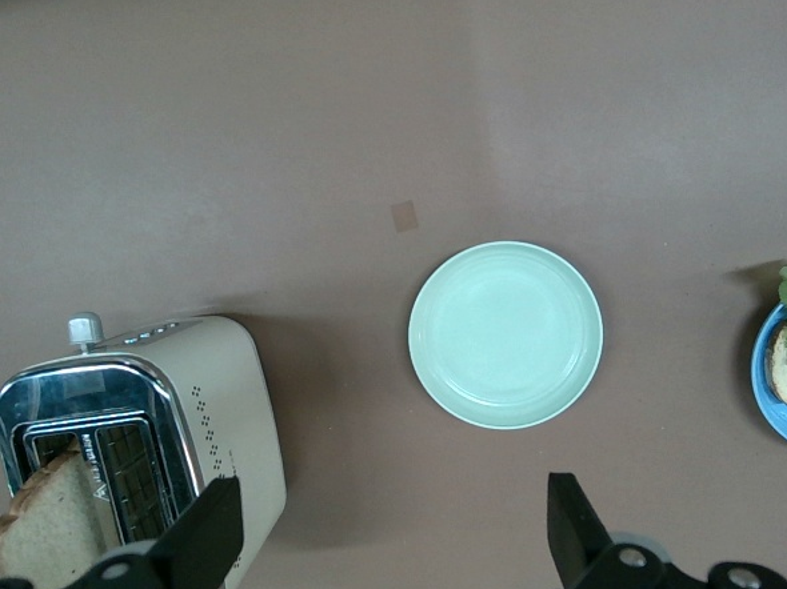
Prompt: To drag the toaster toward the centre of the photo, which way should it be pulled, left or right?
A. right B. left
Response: A.

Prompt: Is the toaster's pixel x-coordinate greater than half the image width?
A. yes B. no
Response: B.

